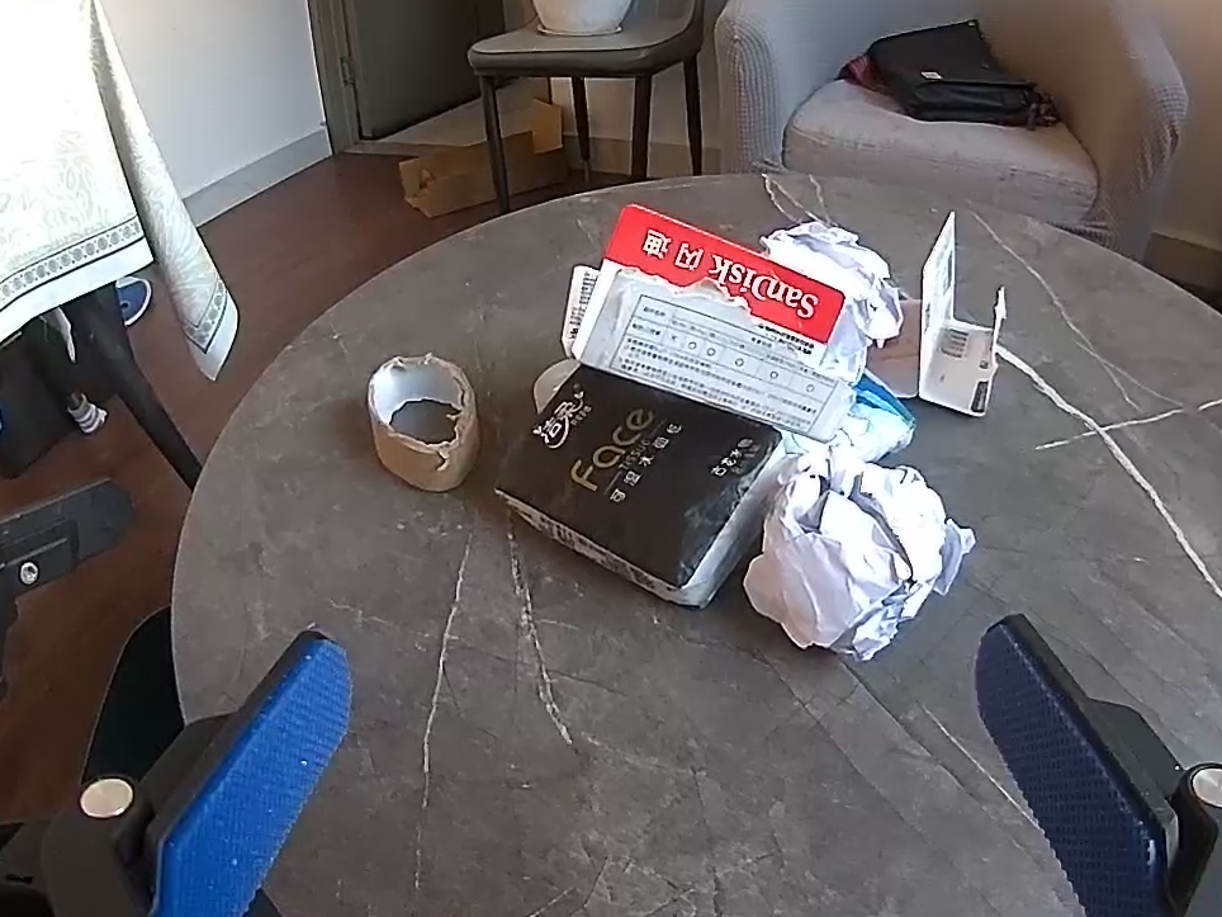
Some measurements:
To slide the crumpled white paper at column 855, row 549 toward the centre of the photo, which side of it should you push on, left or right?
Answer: right
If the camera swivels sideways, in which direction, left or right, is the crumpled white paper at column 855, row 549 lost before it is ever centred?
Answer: left
